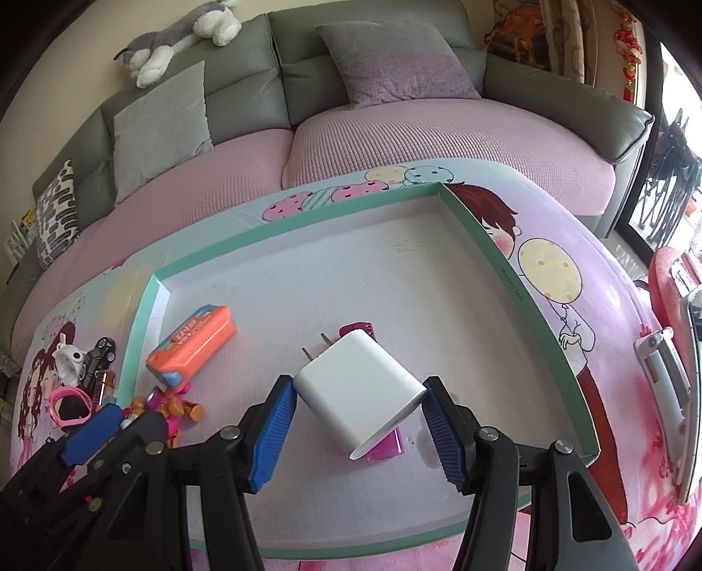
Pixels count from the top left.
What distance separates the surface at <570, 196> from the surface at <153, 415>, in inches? 27.5
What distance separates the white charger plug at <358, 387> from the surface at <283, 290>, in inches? 4.9
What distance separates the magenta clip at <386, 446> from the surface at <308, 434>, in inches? 1.8
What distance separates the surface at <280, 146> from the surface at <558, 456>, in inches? 28.9
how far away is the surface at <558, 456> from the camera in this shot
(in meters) 0.056
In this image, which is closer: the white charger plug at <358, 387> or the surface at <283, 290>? white charger plug at <358, 387>
